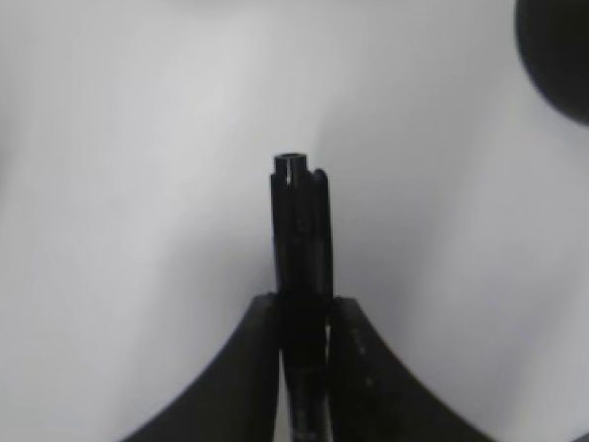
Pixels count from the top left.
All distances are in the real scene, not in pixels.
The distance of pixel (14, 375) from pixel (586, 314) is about 212 millimetres.
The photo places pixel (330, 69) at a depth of 166 millimetres.
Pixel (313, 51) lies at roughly 165 millimetres from the camera.
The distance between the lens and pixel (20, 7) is 158 millimetres.
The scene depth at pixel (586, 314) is 187 millimetres.
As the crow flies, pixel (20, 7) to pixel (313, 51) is 97 millimetres.
